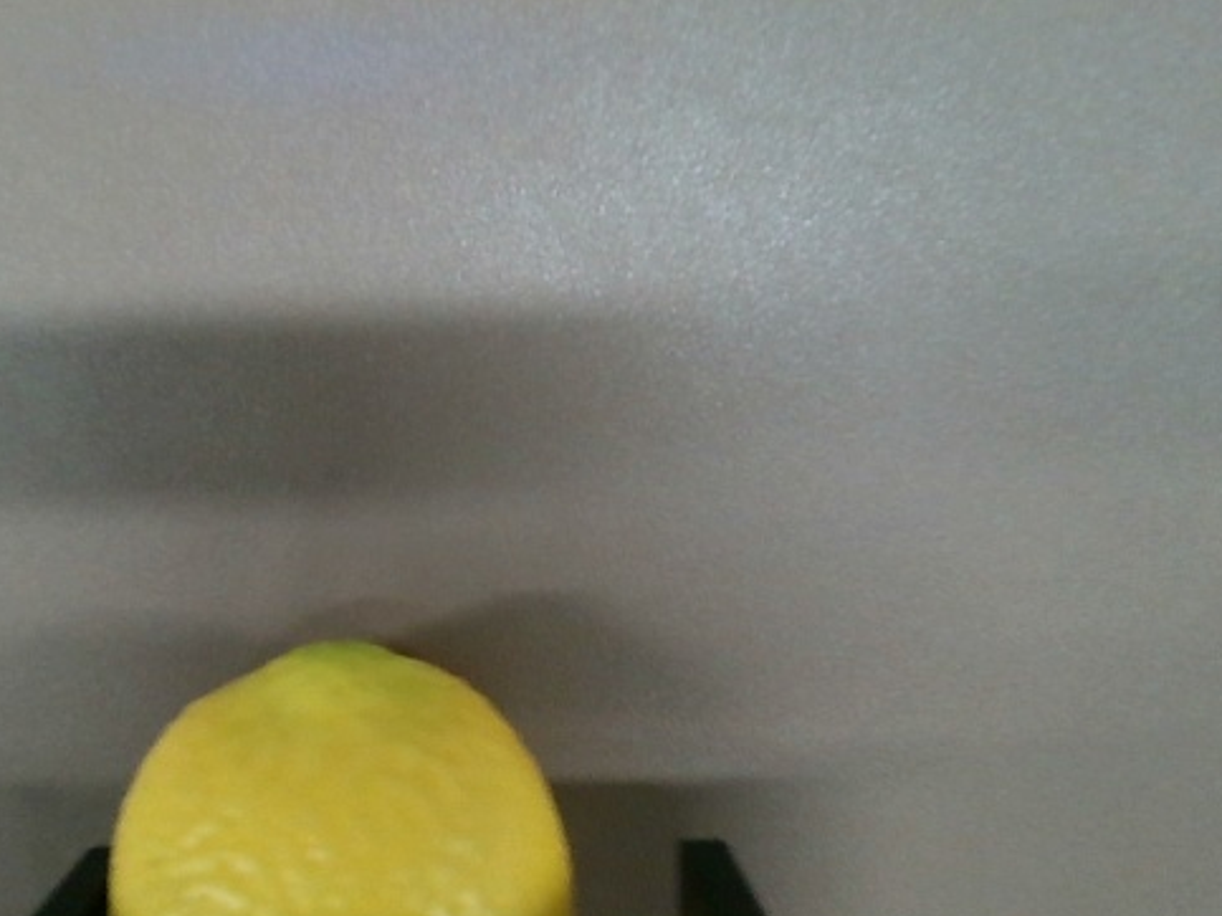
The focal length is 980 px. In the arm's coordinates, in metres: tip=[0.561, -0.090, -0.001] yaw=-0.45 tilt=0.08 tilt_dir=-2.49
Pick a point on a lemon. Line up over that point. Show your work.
Lemon: pixel (345, 871)
Spot straight below the gripper: (412, 863)
Error right in the image ~ -0.002 m
Error up in the image ~ 0.026 m
Image right, in the arm's axes = (cos(yaw), sin(yaw)) = (cos(-0.45), sin(-0.45)) = (0.900, -0.435)
Image up, in the arm's axes = (-sin(yaw), cos(yaw)) = (0.435, 0.900)
Move = error right * image right + error up * image up = -0.002 * (0.900, -0.435) + 0.026 * (0.435, 0.900) = (0.010, 0.024) m
Target = tip + move = (0.561, -0.090) + (0.010, 0.024) = (0.571, -0.066) m
Length of the move = sqrt(0.010**2 + 0.024**2) = 0.026 m
Lined up before the move (within 0.02 m)? 0.026 >= 0.02, so no
